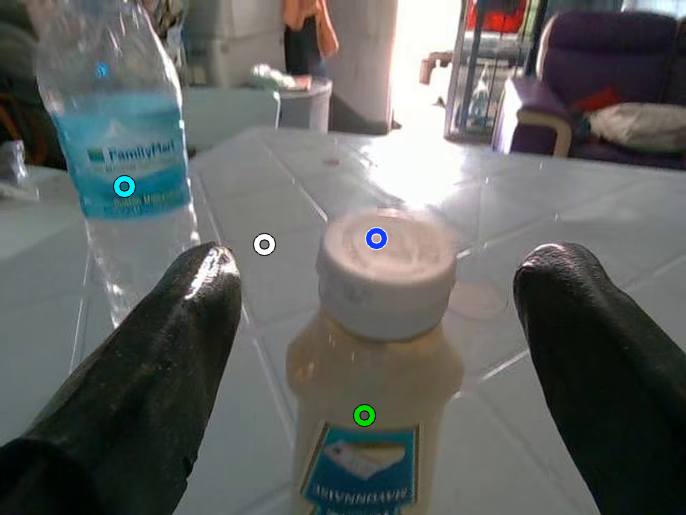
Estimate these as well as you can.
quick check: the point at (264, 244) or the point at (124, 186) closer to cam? the point at (124, 186)
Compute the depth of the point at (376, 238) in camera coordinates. ~10.2 cm
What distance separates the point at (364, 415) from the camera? ~11.1 cm
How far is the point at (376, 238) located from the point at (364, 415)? ~4.7 cm
